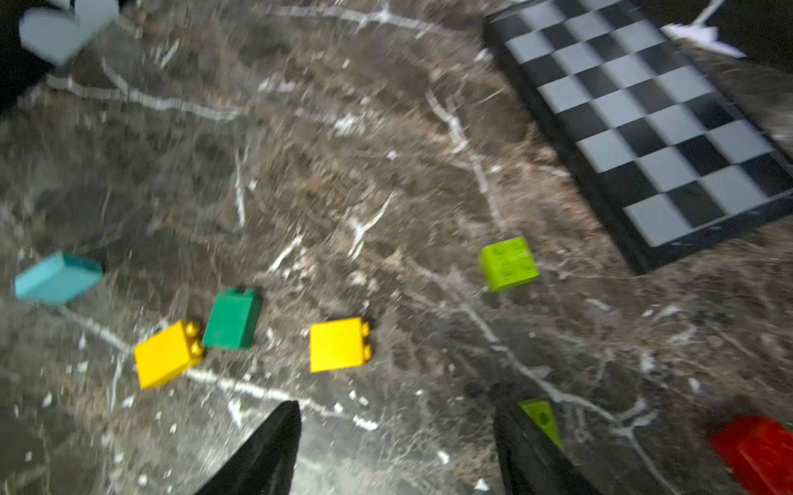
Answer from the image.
For the yellow studded plastic brick at pixel x=340, y=347, the width is 1.6 inches.
The depth of the yellow studded plastic brick at pixel x=340, y=347 is 8.1 inches.
